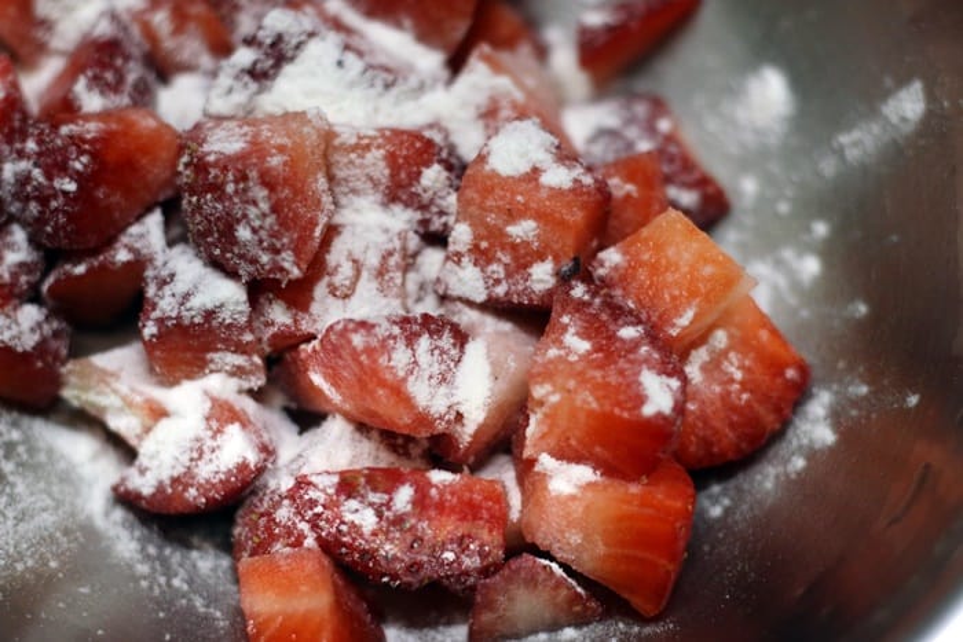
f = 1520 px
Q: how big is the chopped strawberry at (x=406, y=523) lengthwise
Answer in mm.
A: Probably 25 mm.
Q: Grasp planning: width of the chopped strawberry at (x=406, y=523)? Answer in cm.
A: Probably around 1.4 cm.
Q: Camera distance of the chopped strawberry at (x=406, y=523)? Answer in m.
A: 0.180 m or so.
